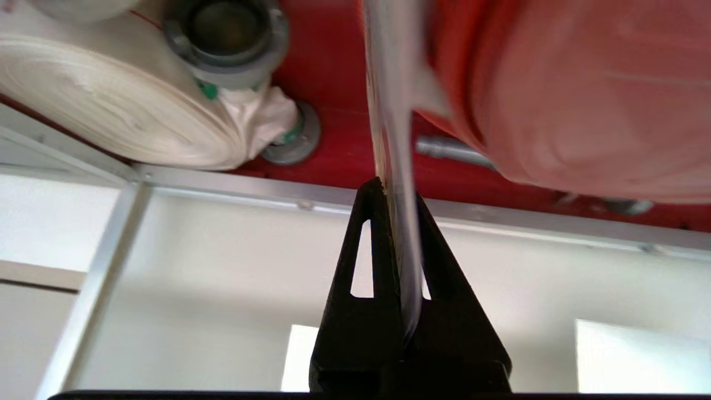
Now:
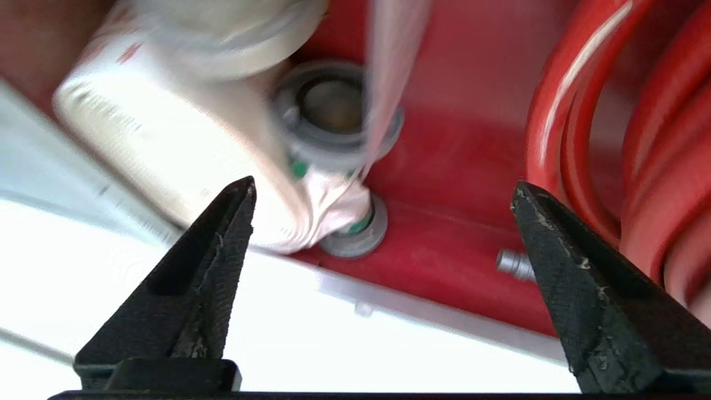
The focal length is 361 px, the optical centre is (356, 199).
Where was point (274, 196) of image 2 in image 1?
[194, 120]
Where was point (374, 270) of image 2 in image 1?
[314, 172]
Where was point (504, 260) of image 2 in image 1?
[420, 144]
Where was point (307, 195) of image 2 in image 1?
[227, 115]
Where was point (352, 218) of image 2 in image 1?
[281, 128]
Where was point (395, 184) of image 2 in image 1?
[320, 91]
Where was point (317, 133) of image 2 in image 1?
[211, 56]
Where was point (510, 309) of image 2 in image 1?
[433, 186]
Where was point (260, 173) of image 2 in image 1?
[169, 101]
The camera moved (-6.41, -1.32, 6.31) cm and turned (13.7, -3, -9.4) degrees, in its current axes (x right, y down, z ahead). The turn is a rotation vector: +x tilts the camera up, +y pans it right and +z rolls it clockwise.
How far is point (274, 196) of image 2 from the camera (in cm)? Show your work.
Match in image 1: (194, 120)
Lens distortion: small
Corrected for the turn = (194, 120) rotated by (-13.7, 3, 9.4) degrees = (228, 185)
Shift in x = 228 - 274 = -46 px
Pixels from centre = 228 - 356 = -128 px
Depth = (focal length * move right - pixels from centre * move ahead) / shift = (361 * (-6.41) - (-128) * 6.31) / (-46) = (-2314.01 - (-807.68)) / (-46) = -1506.33 / (-46) = 32.7 cm
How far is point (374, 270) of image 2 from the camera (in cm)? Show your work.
Match in image 1: (314, 172)
Lens distortion: small
Corrected for the turn = (314, 172) rotated by (-13.7, 3, 9.4) degrees = (331, 253)
Shift in x = 331 - 374 = -43 px
Pixels from centre = 331 - 356 = -25 px
Depth = (focal length * move right - pixels from centre * move ahead) / shift = (361 * (-6.41) - (-25) * 6.31) / (-43) = (-2314.01 - (-157.75)) / (-43) = -2156.26 / (-43) = 50.1 cm
